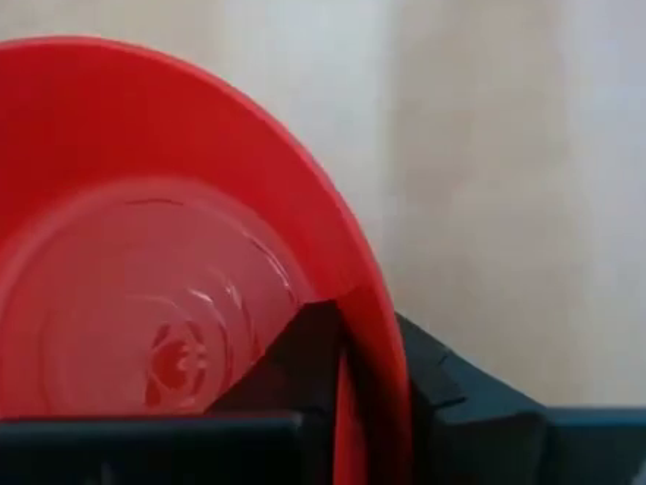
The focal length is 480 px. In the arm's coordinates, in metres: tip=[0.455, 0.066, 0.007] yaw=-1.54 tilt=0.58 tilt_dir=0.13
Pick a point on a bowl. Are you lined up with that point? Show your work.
Bowl: at (245, 178)
Where the gripper would land: (336, 309)
Offset right in the image ≈ -0.020 m
Offset up in the image ≈ 0.029 m
Image right, in the arm's axes = (cos(yaw), sin(yaw)) = (cos(-1.54), sin(-1.54)) = (0.031, -1.000)
Image up, in the arm's axes = (-sin(yaw), cos(yaw)) = (1.000, 0.031)
Move = offset right × image right + offset up × image up = -0.020 × (0.031, -1.000) + 0.029 × (1.000, 0.031) = (0.028, 0.021) m
New position = tip + move = (0.455, 0.066) + (0.028, 0.021) = (0.483, 0.087) m
Length of the move = √(0.028² + 0.021²) = 0.035 m
Lined up (within 0.02 m)? 0.035 ≥ 0.02, so no
